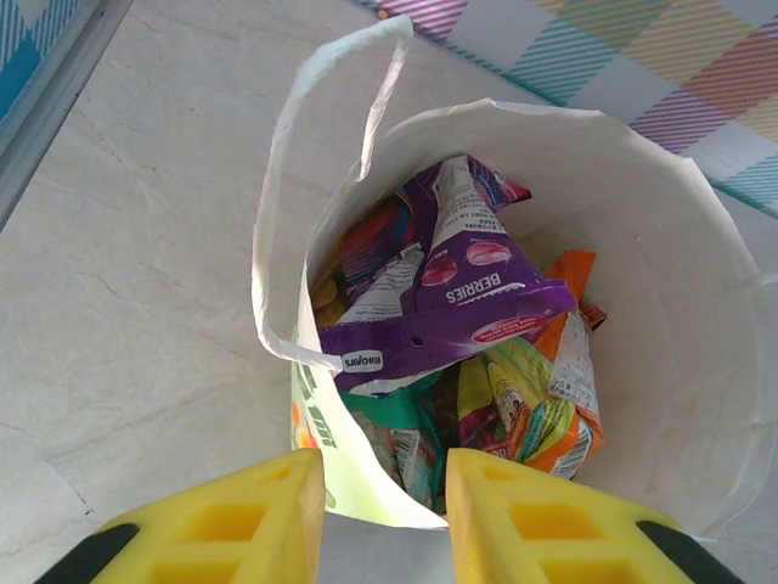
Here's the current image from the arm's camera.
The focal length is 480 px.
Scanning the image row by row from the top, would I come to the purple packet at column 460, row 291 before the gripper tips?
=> yes
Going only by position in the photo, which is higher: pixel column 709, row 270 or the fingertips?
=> pixel column 709, row 270
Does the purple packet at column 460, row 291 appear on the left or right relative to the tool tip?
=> right
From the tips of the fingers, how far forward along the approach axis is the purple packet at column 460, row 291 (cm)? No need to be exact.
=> 11 cm
